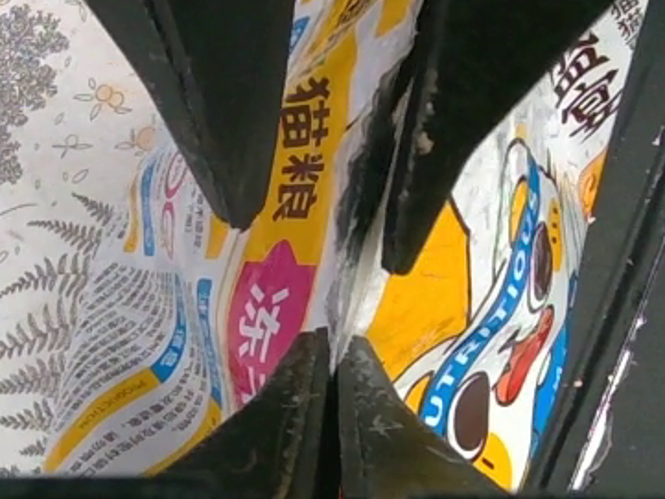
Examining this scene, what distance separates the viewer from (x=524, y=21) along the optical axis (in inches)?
2.89

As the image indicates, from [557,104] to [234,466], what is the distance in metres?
0.20

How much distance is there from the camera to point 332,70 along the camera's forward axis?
0.19 metres

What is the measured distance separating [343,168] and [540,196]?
0.08 m

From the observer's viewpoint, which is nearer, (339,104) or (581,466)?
(339,104)

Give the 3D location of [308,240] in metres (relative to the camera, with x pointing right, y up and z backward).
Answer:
(-0.006, 0.002, -0.185)

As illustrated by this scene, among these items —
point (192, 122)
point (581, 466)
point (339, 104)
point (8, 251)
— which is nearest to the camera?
point (192, 122)

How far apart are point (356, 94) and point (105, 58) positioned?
0.979 feet

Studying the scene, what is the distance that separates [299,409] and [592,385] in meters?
0.33

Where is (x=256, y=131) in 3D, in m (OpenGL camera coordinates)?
(-0.012, 0.018, -0.124)

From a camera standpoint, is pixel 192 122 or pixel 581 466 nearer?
pixel 192 122

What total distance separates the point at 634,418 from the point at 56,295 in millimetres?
303

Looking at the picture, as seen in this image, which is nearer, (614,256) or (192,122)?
(192,122)

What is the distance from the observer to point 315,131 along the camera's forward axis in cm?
19.2

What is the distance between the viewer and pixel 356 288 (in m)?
0.14

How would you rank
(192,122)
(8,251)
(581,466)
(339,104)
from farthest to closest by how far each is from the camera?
(8,251) → (581,466) → (339,104) → (192,122)

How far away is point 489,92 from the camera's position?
85 mm

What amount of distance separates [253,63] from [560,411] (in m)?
0.33

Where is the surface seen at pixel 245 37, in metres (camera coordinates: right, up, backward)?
(-0.012, 0.029, -0.109)

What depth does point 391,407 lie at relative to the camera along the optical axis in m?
0.10

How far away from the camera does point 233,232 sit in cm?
21.5

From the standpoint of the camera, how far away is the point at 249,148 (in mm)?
123

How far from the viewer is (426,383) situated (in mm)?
194
